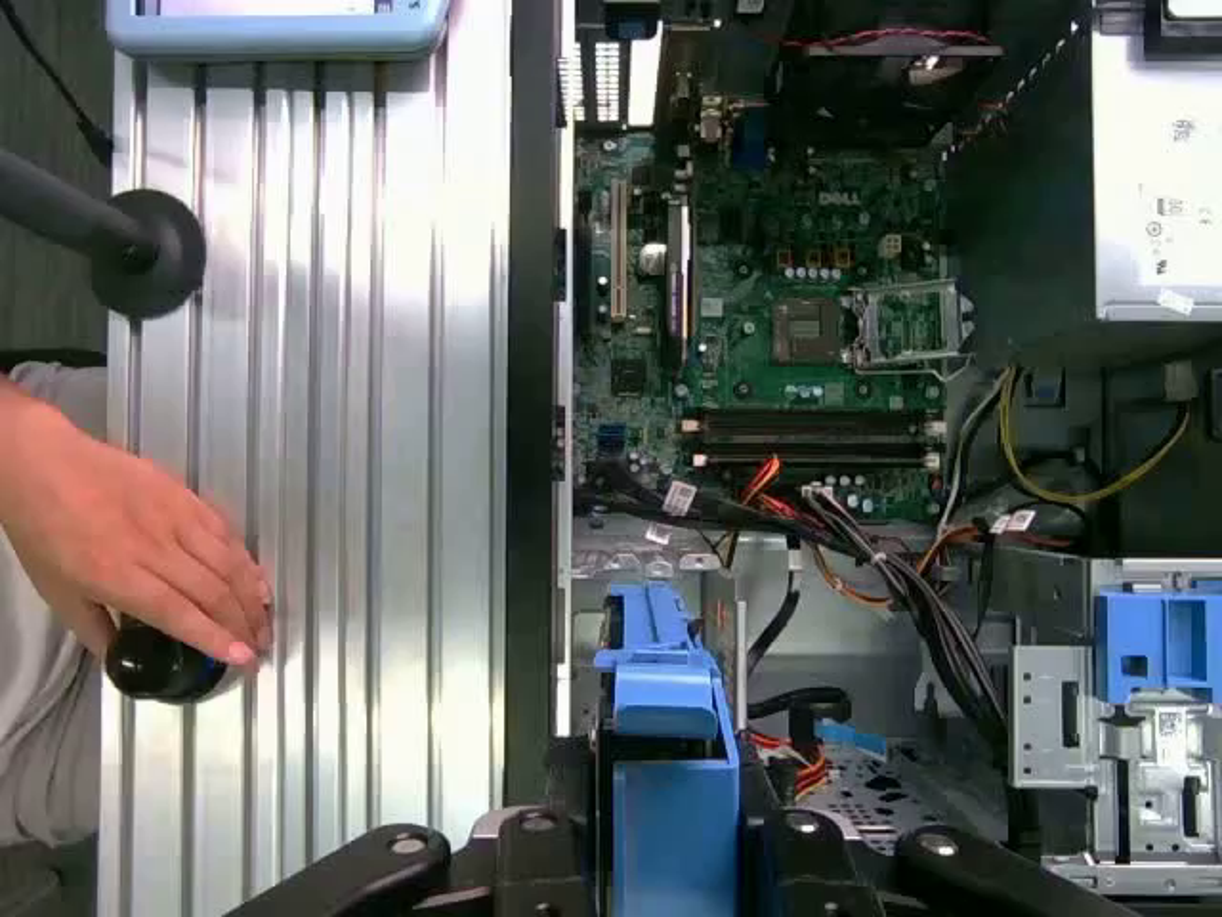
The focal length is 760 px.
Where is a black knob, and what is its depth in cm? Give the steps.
Position in the image: (163, 661)
Edges: (110, 648), (210, 696)
Apparent size = sqrt((210 - 110)^2 + (696 - 648)^2) = 111 px
Actual size: about 6.1 cm
Depth = focal length * actual size / apparent size = 760 * 6.1 / 111 = 41.8 cm
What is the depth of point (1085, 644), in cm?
32.6
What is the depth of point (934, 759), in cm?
46.9
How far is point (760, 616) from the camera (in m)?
0.48
